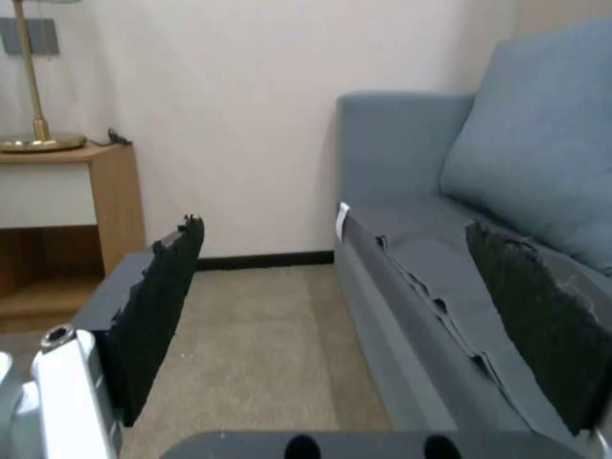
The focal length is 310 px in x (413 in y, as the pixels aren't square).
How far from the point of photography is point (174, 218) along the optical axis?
1318 millimetres

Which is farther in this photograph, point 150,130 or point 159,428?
point 150,130

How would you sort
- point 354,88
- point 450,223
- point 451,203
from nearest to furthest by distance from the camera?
1. point 450,223
2. point 451,203
3. point 354,88

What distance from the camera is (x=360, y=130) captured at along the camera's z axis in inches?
46.96

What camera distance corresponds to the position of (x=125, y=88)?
47.30 inches

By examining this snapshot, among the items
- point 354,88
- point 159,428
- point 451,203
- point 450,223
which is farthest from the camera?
point 354,88

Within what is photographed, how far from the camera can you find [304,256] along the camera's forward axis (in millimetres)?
1426

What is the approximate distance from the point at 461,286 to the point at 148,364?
58.7 cm

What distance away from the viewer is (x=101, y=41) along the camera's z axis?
3.800 feet

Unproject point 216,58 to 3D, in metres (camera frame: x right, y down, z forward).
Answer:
(-0.354, -0.510, 1.217)

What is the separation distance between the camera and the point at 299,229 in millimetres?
1398

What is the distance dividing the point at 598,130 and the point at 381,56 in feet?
2.564

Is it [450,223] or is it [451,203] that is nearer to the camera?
[450,223]

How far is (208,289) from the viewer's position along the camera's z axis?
1.252 m

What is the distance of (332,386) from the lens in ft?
2.773

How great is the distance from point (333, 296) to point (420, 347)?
0.720m

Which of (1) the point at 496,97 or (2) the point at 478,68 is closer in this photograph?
(1) the point at 496,97

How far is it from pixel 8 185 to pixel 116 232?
29.2 cm

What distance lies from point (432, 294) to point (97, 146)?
1120 millimetres

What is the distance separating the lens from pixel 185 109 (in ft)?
4.069

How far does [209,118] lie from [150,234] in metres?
0.449

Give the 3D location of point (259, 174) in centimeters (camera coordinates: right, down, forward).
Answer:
(-20.2, -18.1, 132.6)

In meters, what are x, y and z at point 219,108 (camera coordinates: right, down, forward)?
(-0.352, -0.372, 1.256)
